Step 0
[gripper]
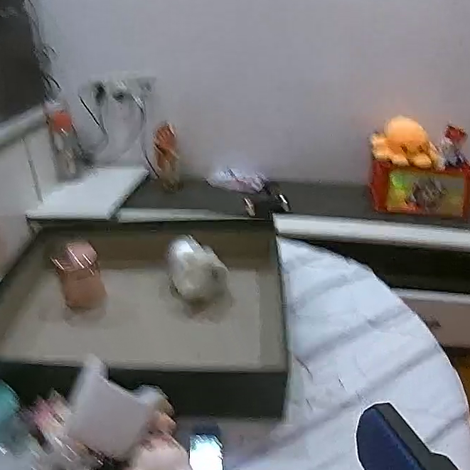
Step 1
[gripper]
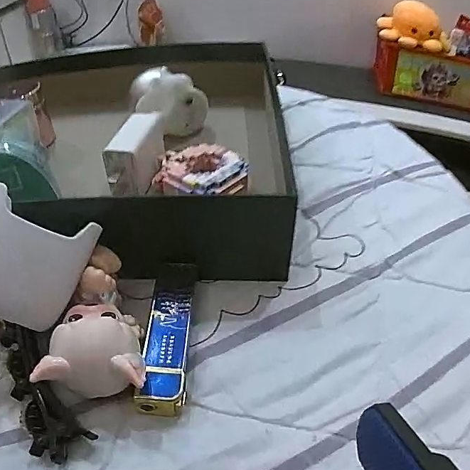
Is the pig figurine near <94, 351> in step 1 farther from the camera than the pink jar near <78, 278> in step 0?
no
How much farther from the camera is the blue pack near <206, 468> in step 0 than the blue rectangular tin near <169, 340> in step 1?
8 cm
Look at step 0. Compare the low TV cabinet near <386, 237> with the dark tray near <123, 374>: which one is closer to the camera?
the dark tray
